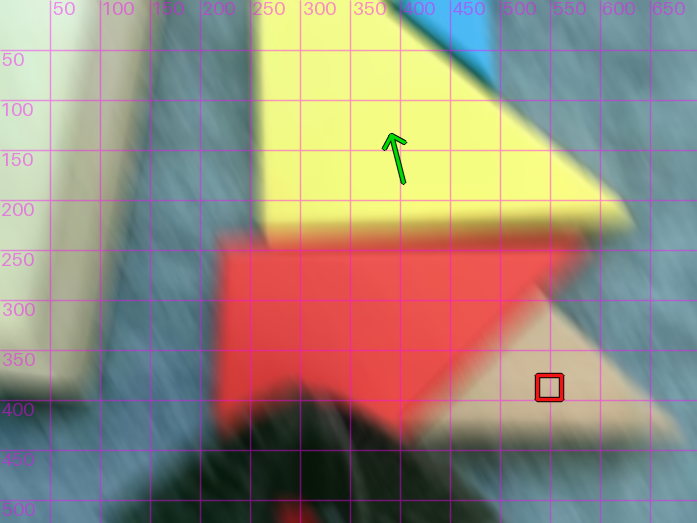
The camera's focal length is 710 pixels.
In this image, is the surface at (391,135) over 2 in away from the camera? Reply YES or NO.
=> YES
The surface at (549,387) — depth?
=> Maybe 5.0 in.
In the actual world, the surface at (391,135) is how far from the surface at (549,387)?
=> Around 2.2 in.
